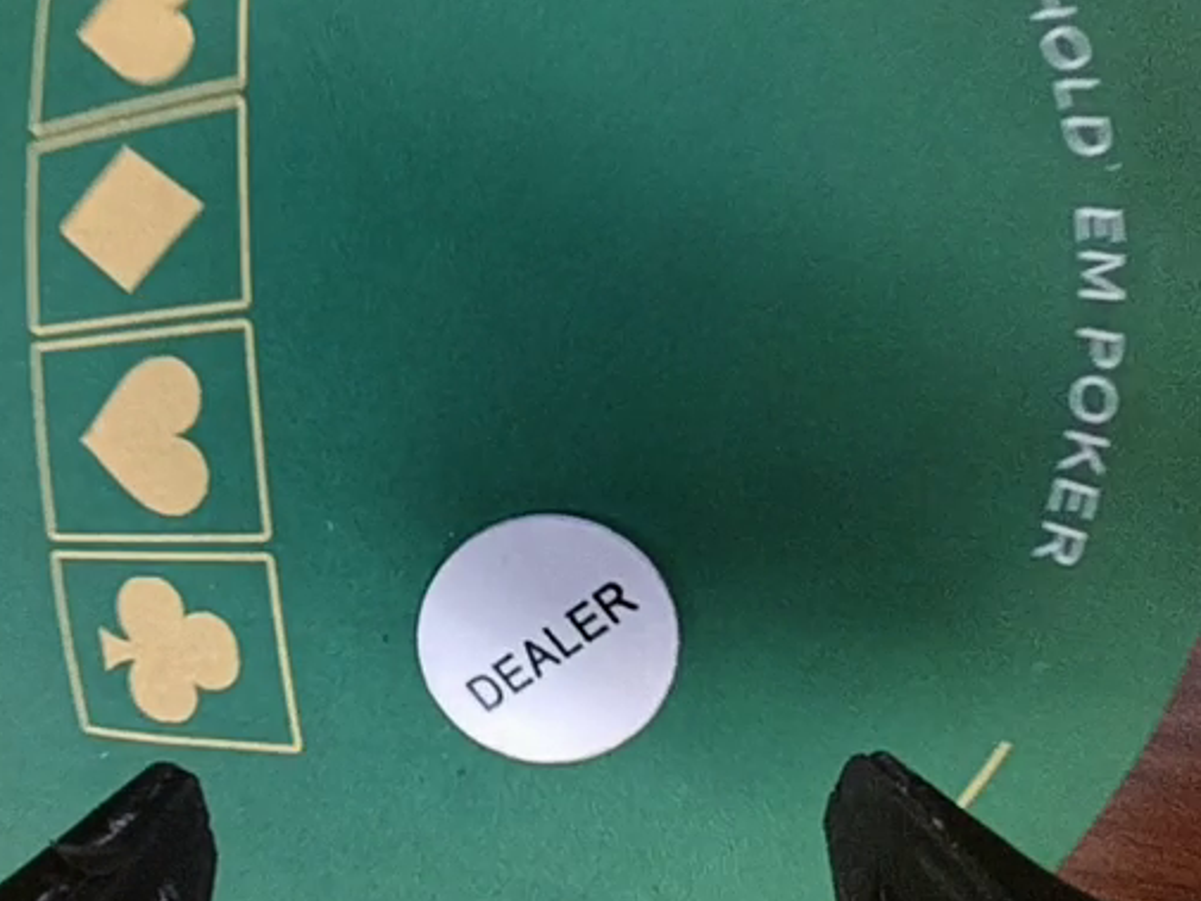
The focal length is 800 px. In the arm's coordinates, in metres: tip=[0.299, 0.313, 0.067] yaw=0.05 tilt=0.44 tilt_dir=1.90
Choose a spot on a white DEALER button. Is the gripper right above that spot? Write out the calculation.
White DEALER button: pixel (548, 640)
Where the gripper would land: (555, 682)
Gap right in the image ~ -0.002 m
Gap up in the image ~ 0.008 m
Image right, in the arm's axes = (cos(yaw), sin(yaw)) = (cos(0.05), sin(0.05)) = (0.999, 0.050)
Image up, in the arm's axes = (-sin(yaw), cos(yaw)) = (-0.050, 0.999)
Move = gap right * image right + gap up * image up = -0.002 * (0.999, 0.050) + 0.008 * (-0.050, 0.999) = (-0.002, 0.008) m
Target = tip + move = (0.299, 0.313) + (-0.002, 0.008) = (0.297, 0.321) m
Distance to move = sqrt((-0.002)**2 + 0.008**2) = 0.008 m
Lined up (within 0.02 m)? 0.008 < 0.02, so yes
